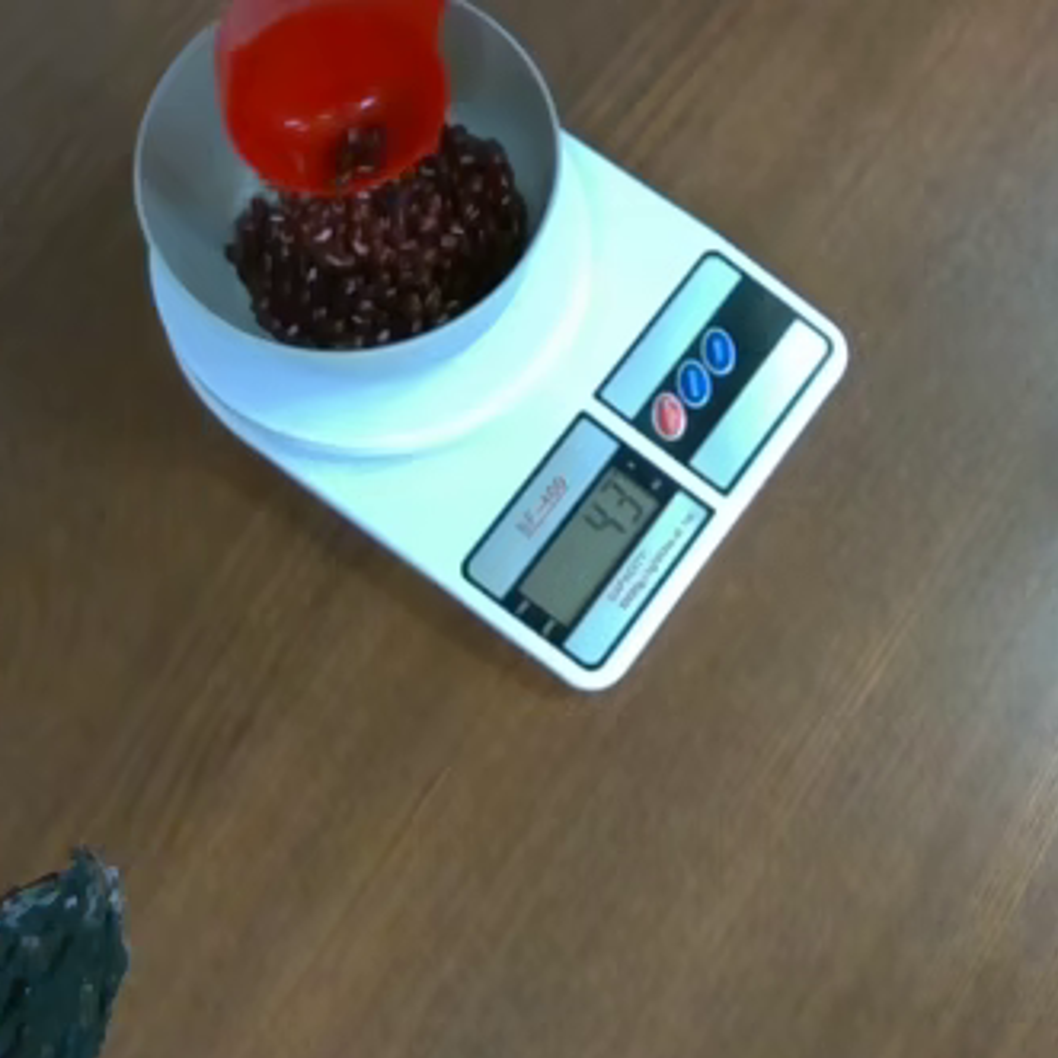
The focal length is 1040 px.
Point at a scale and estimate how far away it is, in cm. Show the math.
Location: (548, 461)
Opposite edges: (349, 516), (613, 163)
Span in the image = √((613 - 349)² + (516 - 163)²) = 441 px
Physical span ≈ 15.3 cm
Depth = focal length · physical span / span in the image = 1040 · 15.3 / 441 = 36.1 cm
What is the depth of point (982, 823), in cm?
34.3
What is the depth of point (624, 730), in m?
0.35
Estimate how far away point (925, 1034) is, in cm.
33.0
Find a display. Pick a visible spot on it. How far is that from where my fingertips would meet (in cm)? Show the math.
Where the fingertips would meet: at (608, 945), depth ≈ 9.5 cm
Display: at (592, 544), depth ≈ 34.0 cm
Ahead = object depth - fingertip depth = 34.0 - 9.5 = 24.5 cm
Right of the fingertips ≈ -0.8 cm
Down from the fingertips ≈ -4.4 cm
Straight-line distance = √(ahead² + right² + down²) = √(24.5² + (-0.8)² + (-4.4)²) = 24.9 cm
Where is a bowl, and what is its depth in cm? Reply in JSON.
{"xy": [193, 180], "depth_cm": 31.4}
